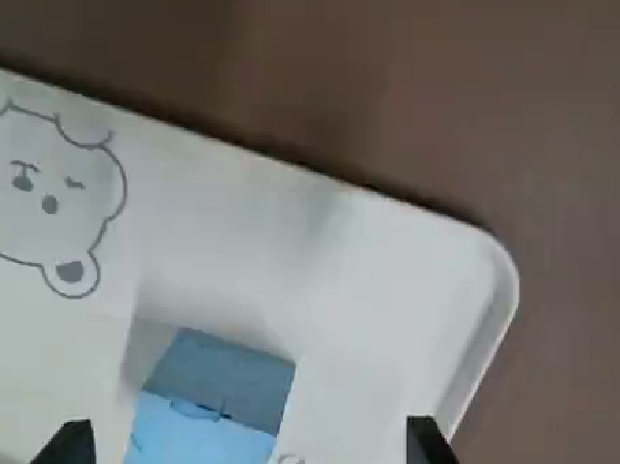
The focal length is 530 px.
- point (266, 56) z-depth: 0.228 m
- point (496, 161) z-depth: 0.232 m
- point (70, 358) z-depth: 0.279 m
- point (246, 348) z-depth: 0.266 m
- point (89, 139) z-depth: 0.244 m
